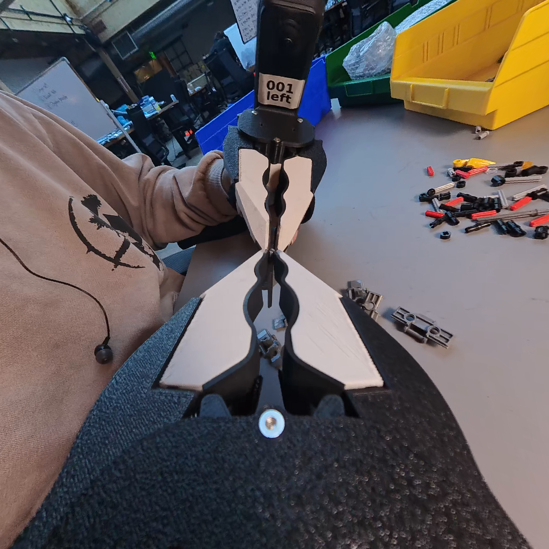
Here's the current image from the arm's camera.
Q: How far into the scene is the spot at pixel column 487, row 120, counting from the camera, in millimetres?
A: I'd say 271 millimetres.
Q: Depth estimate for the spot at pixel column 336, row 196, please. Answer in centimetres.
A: It's about 31.7 centimetres away.
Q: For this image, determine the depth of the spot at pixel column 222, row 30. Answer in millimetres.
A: It's roughly 4958 millimetres from the lens.
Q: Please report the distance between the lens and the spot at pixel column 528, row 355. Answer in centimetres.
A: The camera is 13.1 centimetres from the spot at pixel column 528, row 355.
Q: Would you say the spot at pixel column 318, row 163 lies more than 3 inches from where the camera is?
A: yes
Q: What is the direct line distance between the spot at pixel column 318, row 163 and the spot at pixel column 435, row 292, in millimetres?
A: I get 143 millimetres.
